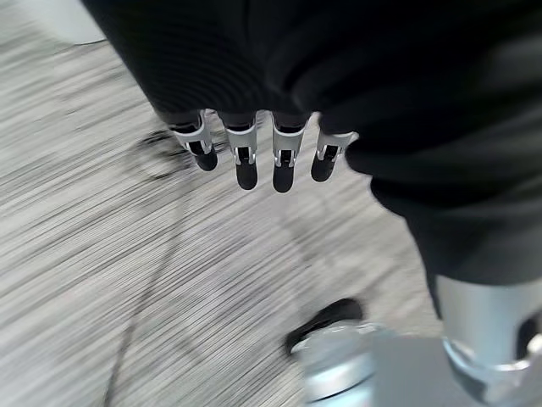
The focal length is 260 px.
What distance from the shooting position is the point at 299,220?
595 millimetres

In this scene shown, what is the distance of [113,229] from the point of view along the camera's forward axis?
53.2 cm

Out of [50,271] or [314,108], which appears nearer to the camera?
[314,108]

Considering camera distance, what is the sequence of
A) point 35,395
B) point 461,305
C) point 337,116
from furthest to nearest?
1. point 35,395
2. point 461,305
3. point 337,116

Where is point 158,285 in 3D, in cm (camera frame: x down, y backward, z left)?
(13.0, -52.6, 23.3)

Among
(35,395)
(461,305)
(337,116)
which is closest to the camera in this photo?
(337,116)

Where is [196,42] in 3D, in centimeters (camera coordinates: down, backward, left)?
(-4.0, -6.1, 1.9)

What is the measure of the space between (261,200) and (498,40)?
55.2 centimetres

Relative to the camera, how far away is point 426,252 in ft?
0.329

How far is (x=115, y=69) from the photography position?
1.948ft

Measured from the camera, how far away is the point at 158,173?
22.31 inches

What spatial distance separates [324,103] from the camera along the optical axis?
70 mm

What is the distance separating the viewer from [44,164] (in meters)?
0.534

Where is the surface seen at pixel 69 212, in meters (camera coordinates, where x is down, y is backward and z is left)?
(-0.014, -0.525, 0.407)

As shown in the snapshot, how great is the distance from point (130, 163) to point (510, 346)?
63.0cm

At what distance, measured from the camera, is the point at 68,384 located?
0.471 meters

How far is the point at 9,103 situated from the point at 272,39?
763 millimetres

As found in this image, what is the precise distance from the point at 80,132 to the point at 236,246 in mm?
403

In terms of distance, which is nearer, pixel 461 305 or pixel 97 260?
pixel 461 305

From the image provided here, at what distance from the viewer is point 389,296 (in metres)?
0.591

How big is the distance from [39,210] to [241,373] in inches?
19.86

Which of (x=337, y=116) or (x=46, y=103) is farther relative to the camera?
(x=46, y=103)

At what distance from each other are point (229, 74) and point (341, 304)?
568 millimetres
